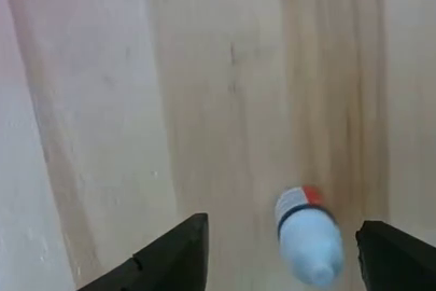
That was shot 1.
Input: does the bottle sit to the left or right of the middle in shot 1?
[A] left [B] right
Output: [B]
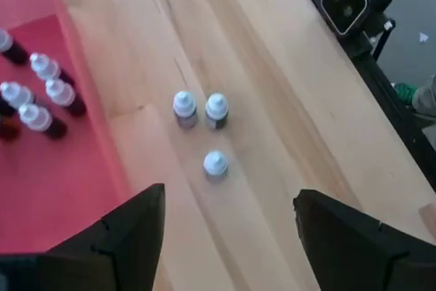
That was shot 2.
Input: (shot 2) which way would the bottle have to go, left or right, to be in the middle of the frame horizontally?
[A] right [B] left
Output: [A]
